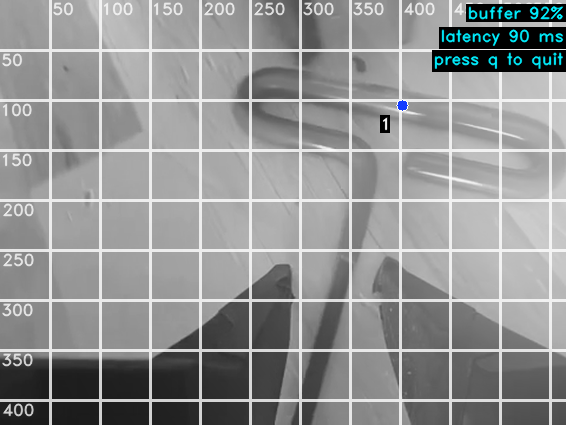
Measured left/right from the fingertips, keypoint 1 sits 2.0 centimetres to the right.
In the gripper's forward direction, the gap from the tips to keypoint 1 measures 2.8 centimetres.
